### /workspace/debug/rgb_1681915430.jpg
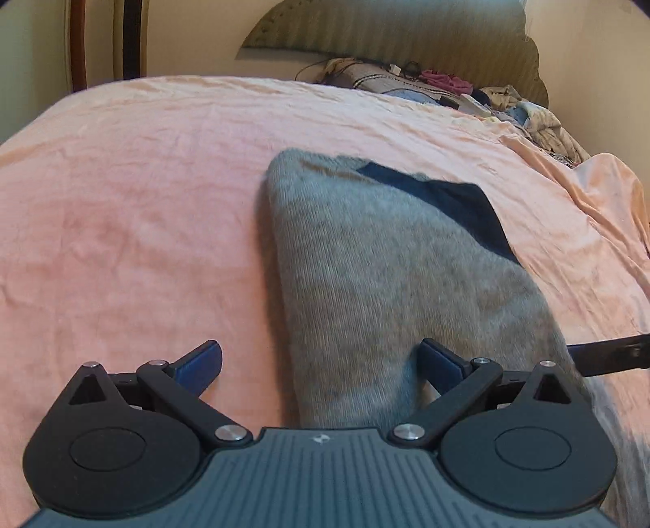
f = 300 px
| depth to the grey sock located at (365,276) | 15.0 centimeters. |
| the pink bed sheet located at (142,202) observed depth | 21.0 centimeters. |
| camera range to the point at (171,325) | 15.1 centimeters. |
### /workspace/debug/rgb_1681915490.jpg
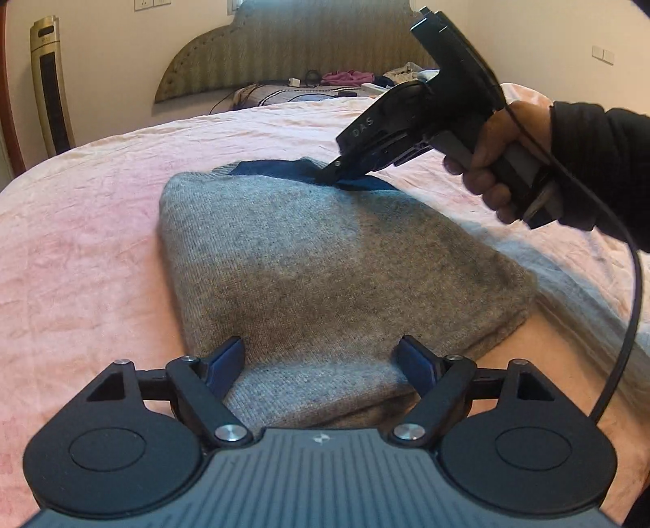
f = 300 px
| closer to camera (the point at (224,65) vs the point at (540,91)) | The point at (224,65). |
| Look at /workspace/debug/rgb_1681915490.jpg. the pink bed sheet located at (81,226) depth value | 24.5 centimeters. |
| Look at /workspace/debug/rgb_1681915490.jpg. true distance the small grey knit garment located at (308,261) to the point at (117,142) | 58.0 centimeters. |
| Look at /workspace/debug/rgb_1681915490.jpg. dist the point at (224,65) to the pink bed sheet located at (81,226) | 126.0 centimeters. |
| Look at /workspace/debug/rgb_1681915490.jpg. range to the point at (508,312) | 16.1 centimeters. |
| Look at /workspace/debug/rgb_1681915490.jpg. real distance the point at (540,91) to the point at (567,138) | 221.8 centimeters. |
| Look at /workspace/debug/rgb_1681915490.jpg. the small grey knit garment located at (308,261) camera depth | 16.2 centimeters. |
